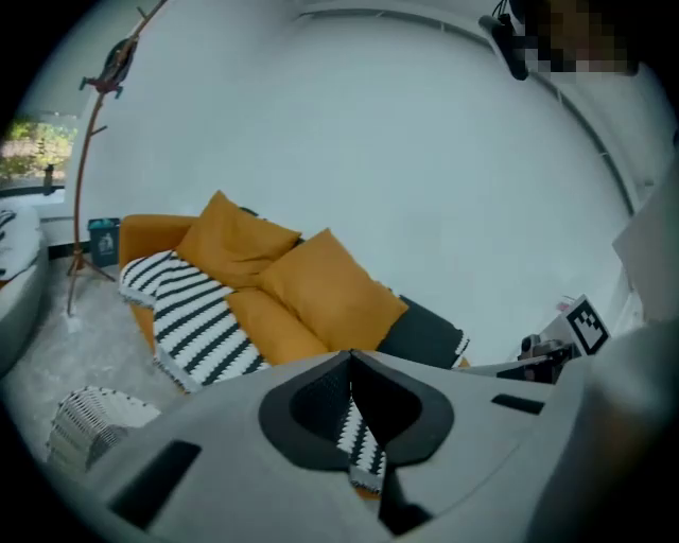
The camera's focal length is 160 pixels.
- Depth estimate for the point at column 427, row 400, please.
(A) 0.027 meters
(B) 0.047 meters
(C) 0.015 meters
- (B) 0.047 meters
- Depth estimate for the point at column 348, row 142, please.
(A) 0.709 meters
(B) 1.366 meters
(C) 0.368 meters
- (A) 0.709 meters
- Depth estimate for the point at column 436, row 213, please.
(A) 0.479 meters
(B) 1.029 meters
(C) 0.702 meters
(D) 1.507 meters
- (C) 0.702 meters
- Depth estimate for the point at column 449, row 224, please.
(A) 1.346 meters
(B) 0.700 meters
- (B) 0.700 meters
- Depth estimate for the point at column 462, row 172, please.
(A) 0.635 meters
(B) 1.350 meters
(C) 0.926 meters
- (A) 0.635 meters
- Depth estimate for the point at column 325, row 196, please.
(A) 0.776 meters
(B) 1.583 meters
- (A) 0.776 meters
